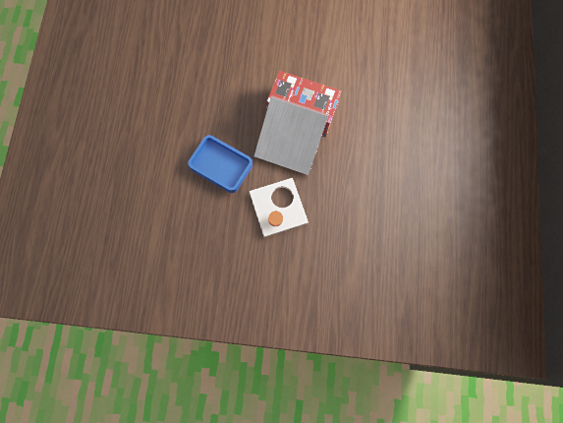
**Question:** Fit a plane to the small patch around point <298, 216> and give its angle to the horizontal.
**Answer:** approx. 0°

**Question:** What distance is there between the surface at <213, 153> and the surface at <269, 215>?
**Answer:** approx. 0.18 m

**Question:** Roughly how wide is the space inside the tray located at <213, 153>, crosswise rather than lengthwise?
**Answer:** approx. 0.07 m

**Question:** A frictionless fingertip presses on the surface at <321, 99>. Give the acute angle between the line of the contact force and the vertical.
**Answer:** approx. 0°

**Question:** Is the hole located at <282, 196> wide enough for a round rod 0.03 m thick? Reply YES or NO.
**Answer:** YES

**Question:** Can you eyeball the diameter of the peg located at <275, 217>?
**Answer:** approx. 0.03 m

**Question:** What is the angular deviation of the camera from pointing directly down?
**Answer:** approx. 15°

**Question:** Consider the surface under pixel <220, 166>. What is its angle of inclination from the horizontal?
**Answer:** approx. 0°

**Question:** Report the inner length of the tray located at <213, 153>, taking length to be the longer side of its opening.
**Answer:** approx. 0.10 m

